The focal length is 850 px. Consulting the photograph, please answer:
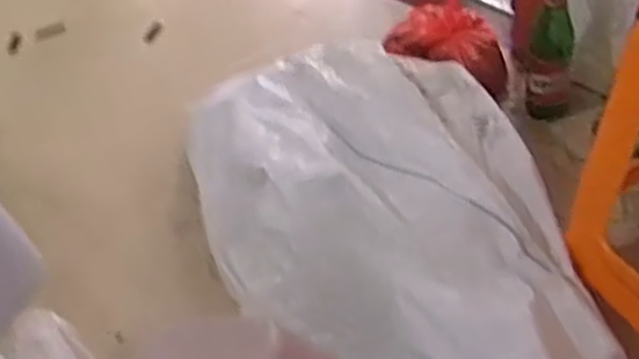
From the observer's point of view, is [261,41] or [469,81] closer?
[469,81]

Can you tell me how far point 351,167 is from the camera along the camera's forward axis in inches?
45.12

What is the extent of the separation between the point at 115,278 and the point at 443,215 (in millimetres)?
522

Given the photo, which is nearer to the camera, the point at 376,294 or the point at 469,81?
the point at 376,294

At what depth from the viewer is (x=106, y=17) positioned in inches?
69.22

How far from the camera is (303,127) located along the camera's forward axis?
1.207 meters

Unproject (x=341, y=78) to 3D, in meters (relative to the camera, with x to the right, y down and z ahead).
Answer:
(0.034, -0.150, 1.254)

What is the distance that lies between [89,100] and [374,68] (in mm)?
611

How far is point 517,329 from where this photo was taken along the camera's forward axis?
3.207 ft

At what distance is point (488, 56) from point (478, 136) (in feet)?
0.990

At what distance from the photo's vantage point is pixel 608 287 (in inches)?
41.36

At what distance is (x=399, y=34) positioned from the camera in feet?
5.009

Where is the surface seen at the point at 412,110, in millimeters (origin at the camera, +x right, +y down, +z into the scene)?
(129, -95, 1168)

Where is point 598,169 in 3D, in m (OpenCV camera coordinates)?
(0.321, -0.011, 0.952)

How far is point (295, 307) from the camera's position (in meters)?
1.114

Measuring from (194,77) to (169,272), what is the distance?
425 mm

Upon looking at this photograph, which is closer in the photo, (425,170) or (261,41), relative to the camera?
(425,170)

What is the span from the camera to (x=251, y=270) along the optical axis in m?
1.134

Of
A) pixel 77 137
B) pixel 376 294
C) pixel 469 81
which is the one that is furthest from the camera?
pixel 77 137

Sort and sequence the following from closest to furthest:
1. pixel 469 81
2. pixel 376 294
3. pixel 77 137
pixel 376 294, pixel 469 81, pixel 77 137

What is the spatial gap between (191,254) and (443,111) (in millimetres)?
438

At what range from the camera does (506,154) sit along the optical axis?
118.9 centimetres

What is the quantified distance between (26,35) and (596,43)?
3.621 ft
